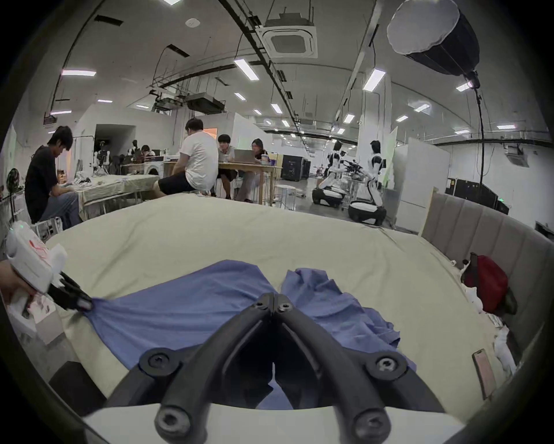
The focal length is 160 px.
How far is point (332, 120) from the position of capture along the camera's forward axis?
691.6 centimetres

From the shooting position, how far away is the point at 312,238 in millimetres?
685

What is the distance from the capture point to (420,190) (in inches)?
86.23

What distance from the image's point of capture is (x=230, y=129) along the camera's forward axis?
6143mm

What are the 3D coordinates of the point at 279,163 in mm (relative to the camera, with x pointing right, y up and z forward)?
(134, 2813, 7562)

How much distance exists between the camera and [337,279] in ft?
1.421

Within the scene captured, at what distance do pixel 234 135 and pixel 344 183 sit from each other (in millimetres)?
5161

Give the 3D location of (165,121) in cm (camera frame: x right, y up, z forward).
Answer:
(-504.4, 455.0, 537.0)

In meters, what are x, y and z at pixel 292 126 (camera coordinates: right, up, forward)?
(0.765, 4.793, 7.365)

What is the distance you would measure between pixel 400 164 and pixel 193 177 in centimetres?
350.2

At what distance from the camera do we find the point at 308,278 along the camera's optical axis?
0.399 metres

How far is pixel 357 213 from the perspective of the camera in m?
2.674

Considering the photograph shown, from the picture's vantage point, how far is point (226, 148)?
2498 mm

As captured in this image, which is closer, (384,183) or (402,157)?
(402,157)

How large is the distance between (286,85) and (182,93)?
4661 mm

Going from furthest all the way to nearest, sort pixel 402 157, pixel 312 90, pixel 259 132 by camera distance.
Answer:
pixel 259 132
pixel 312 90
pixel 402 157

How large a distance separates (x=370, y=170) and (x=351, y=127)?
5457 mm

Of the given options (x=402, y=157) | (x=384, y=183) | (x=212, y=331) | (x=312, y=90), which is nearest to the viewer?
(x=212, y=331)

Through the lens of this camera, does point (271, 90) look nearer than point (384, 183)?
No

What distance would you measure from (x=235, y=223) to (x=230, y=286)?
17.03 inches

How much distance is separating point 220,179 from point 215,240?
2476 mm

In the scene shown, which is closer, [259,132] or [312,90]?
[312,90]

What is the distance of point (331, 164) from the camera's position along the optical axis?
11.262ft
